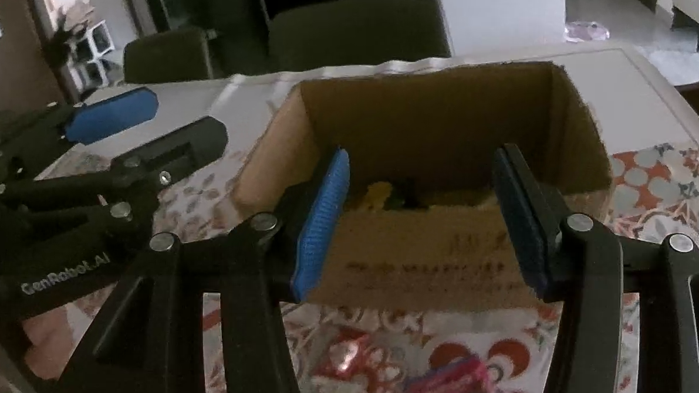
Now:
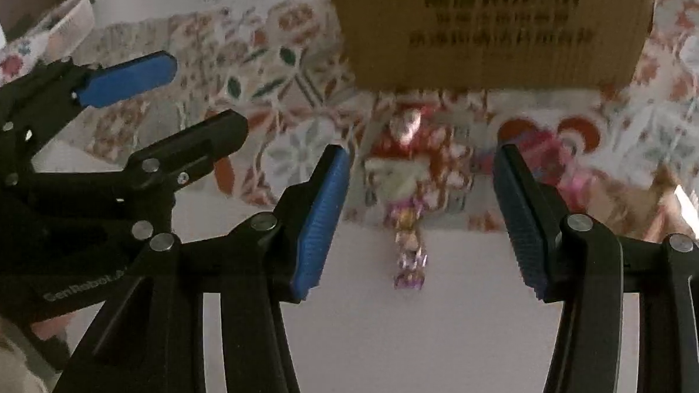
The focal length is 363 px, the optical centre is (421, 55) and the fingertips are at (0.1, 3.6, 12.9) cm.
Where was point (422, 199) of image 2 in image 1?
out of view
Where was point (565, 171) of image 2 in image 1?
out of view
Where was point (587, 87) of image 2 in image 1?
[524, 308]
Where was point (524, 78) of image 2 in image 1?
[461, 304]
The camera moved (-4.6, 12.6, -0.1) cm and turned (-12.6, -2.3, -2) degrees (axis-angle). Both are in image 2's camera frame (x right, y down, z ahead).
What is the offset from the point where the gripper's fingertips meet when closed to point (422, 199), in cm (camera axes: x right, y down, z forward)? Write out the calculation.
Match in image 1: out of view, so can't triangulate
Depth by eye ≈ 22.0 cm
Right of the camera ≈ 0.1 cm
Down from the camera ≈ 9.2 cm
Offset = (right, down, depth) - fingertips = (0.1, 9.2, 22.0) - (0.1, 3.6, 12.9) = (0.0, 5.6, 9.1) cm
Between the fingers? no
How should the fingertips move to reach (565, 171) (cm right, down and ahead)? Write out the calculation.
Match in image 1: out of view, so can't triangulate
Depth by eye ≈ 20.1 cm
Right of the camera ≈ 8.8 cm
Down from the camera ≈ 7.1 cm
Offset = (right, down, depth) - fingertips = (8.8, 7.1, 20.1) - (0.1, 3.6, 12.9) = (8.7, 3.5, 7.2) cm
Between the fingers? no
